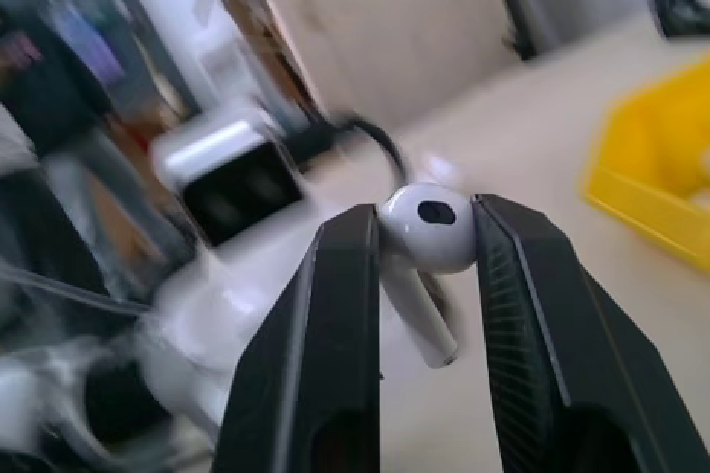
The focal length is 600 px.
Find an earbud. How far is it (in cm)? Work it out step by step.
Pixel: (428, 218)
Opposite edges: (426, 183), (426, 270)
Size in pixels = 270 − 183 = 87 px
Real size ≈ 1.6 cm
Depth = focal length × real size / size in pixels = 600 × 1.6 / 87 = 11.0 cm
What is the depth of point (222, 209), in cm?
21.0
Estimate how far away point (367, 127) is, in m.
0.252
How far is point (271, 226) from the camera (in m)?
0.220
